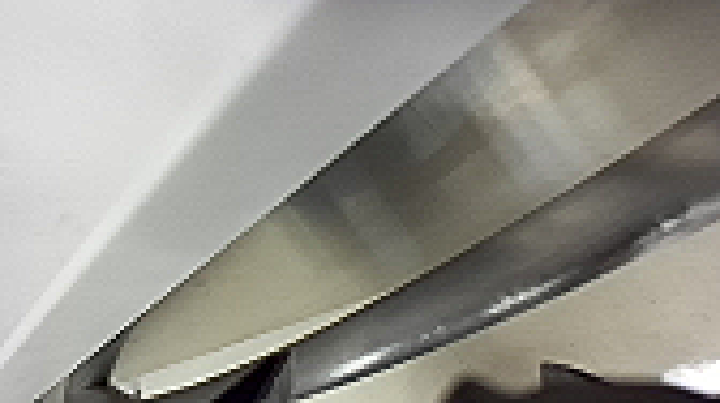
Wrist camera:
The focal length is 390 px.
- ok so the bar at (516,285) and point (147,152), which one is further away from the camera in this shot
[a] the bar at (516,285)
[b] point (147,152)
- a
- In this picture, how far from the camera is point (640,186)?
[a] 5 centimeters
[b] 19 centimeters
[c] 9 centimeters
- b
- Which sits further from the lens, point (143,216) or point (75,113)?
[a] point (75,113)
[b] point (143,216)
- b
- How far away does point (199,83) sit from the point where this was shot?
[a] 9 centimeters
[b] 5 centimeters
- a
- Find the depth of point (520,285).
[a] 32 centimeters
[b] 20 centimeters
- b
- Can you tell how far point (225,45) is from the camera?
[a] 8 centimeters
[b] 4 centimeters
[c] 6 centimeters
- a
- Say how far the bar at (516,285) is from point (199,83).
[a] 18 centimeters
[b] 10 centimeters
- a
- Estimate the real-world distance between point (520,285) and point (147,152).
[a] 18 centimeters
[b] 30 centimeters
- a
